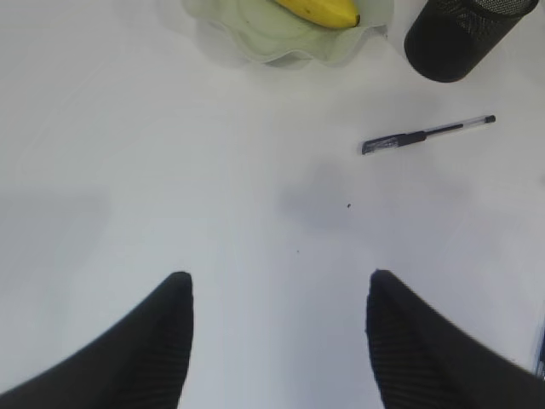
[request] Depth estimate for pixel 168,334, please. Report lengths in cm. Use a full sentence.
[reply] The estimated depth of pixel 168,334 from the camera is 10 cm.
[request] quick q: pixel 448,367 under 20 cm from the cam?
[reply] Yes.
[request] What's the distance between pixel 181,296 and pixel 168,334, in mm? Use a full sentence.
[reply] Pixel 168,334 lies at a distance from pixel 181,296 of about 12 mm.
